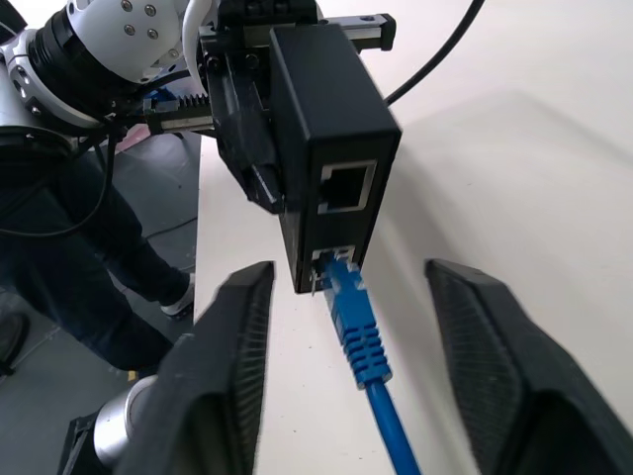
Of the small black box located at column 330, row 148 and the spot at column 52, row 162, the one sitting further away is the spot at column 52, row 162.
